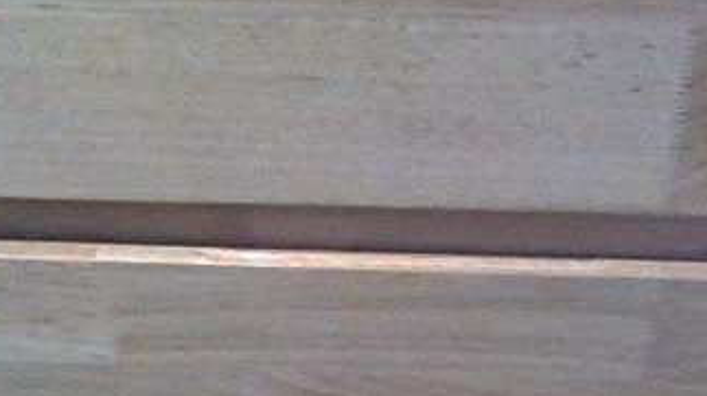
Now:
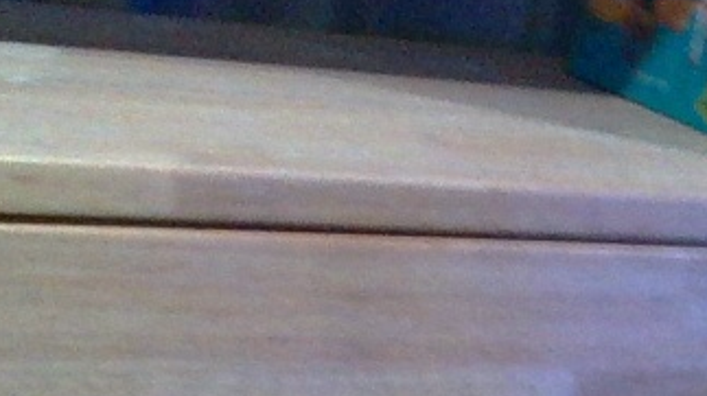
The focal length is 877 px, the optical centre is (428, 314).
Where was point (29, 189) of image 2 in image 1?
out of view
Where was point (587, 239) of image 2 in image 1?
out of view
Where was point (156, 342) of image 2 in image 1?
out of view
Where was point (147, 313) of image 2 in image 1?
out of view
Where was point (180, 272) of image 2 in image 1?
out of view
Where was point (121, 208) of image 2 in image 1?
out of view
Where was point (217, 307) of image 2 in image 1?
out of view
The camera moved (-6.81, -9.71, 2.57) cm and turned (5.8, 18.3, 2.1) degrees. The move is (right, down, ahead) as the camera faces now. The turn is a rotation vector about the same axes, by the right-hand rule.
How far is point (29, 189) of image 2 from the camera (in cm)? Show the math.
In image 1: out of view, so can't triangulate
Depth ≈ 25.1 cm
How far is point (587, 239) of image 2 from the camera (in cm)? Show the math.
In image 1: out of view, so can't triangulate
Depth ≈ 31.0 cm
